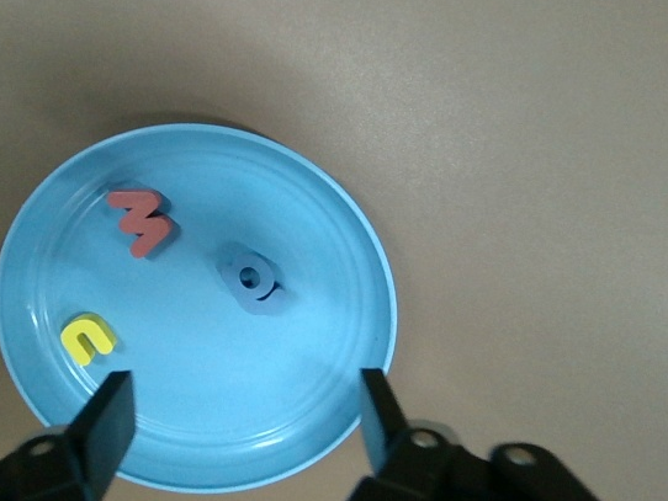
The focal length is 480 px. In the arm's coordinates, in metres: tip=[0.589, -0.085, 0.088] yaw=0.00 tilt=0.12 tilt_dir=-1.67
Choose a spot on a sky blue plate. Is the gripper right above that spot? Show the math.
Sky blue plate: pixel (313, 220)
Going straight down, the gripper lands at: (257, 288)
Error right in the image ≈ 0.028 m
Error up in the image ≈ 0.036 m
Image right, in the arm's axes = (cos(yaw), sin(yaw)) = (cos(0.00), sin(0.00)) = (1.000, 0.000)
Image up, in the arm's axes = (-sin(yaw), cos(yaw)) = (0.000, 1.000)
Move = error right · image right + error up · image up = 0.028 · (1.000, 0.000) + 0.036 · (0.000, 1.000) = (0.028, 0.036) m
New position = tip + move = (0.589, -0.085) + (0.028, 0.036) = (0.617, -0.049) m
Length of the move = √(0.028² + 0.036²) = 0.046 m
Lined up (within 0.02 m)? 0.046 ≥ 0.02, so no
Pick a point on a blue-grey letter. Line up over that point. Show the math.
Blue-grey letter: pixel (248, 280)
Going straight down, the gripper lands at: (257, 288)
Error right in the image ≈ -0.005 m
Error up in the image ≈ 0.004 m
Image right, in the arm's axes = (cos(yaw), sin(yaw)) = (cos(0.00), sin(0.00)) = (1.000, 0.000)
Image up, in the arm's axes = (-sin(yaw), cos(yaw)) = (0.000, 1.000)
Move = error right · image right + error up · image up = -0.005 · (1.000, 0.000) + 0.004 · (0.000, 1.000) = (-0.005, 0.004) m
New position = tip + move = (0.589, -0.085) + (-0.005, 0.004) = (0.584, -0.081) m
Length of the move = √((-0.005)² + 0.004²) = 0.006 m
Lined up before the move (within 0.02 m)? 0.006 < 0.02, so yes
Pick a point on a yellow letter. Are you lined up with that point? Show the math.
Yellow letter: pixel (88, 339)
Going straight down, the gripper lands at: (257, 288)
Error right in the image ≈ -0.091 m
Error up in the image ≈ -0.029 m
Image right, in the arm's axes = (cos(yaw), sin(yaw)) = (cos(0.00), sin(0.00)) = (1.000, 0.000)
Image up, in the arm's axes = (-sin(yaw), cos(yaw)) = (0.000, 1.000)
Move = error right · image right + error up · image up = -0.091 · (1.000, 0.000) + (-0.029) · (0.000, 1.000) = (-0.091, -0.029) m
New position = tip + move = (0.589, -0.085) + (-0.091, -0.029) = (0.498, -0.114) m
Length of the move = √((-0.091)² + (-0.029)²) = 0.096 m
Lined up (within 0.02 m)? 0.096 ≥ 0.02, so no
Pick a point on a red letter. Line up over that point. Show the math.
Red letter: pixel (139, 223)
Going straight down, the gripper lands at: (257, 288)
Error right in the image ≈ -0.057 m
Error up in the image ≈ 0.036 m
Image right, in the arm's axes = (cos(yaw), sin(yaw)) = (cos(0.00), sin(0.00)) = (1.000, 0.000)
Image up, in the arm's axes = (-sin(yaw), cos(yaw)) = (0.000, 1.000)
Move = error right · image right + error up · image up = -0.057 · (1.000, 0.000) + 0.036 · (0.000, 1.000) = (-0.057, 0.036) m
New position = tip + move = (0.589, -0.085) + (-0.057, 0.036) = (0.532, -0.049) m
Length of the move = √((-0.057)² + 0.036²) = 0.067 m
Lined up before the move (within 0.02 m)? 0.067 ≥ 0.02, so no
